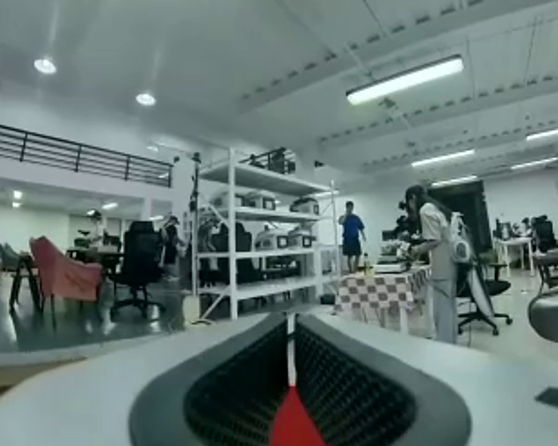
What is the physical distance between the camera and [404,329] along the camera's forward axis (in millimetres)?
2078

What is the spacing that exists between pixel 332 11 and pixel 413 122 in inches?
100.30

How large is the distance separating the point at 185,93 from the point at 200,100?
9.07 inches

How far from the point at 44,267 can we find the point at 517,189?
8.369 m

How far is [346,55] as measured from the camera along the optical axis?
2345 millimetres

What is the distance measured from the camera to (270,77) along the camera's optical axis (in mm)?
2790

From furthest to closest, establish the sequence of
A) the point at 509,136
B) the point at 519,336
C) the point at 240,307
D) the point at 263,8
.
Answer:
the point at 509,136 → the point at 240,307 → the point at 519,336 → the point at 263,8

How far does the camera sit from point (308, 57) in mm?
2441

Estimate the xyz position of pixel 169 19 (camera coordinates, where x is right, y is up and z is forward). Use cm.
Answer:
(-94.1, 167.0, 181.7)

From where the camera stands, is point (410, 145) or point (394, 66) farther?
point (410, 145)

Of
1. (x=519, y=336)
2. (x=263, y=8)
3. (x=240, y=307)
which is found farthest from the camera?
(x=240, y=307)

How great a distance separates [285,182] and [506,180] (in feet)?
18.413

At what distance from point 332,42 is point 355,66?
32.4cm

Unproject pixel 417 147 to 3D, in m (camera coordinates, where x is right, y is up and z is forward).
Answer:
(2.821, 1.471, 5.027)

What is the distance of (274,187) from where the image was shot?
3512mm

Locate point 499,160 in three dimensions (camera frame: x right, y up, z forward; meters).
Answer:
(4.967, 1.259, 5.037)

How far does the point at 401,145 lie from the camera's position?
490.2cm

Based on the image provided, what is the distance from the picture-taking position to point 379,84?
234.8cm

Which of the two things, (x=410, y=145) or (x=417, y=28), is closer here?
(x=417, y=28)

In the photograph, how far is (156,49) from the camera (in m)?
2.182

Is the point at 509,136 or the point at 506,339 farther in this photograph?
the point at 509,136

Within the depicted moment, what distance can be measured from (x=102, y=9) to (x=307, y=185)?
289.4 centimetres

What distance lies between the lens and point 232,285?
2.332m
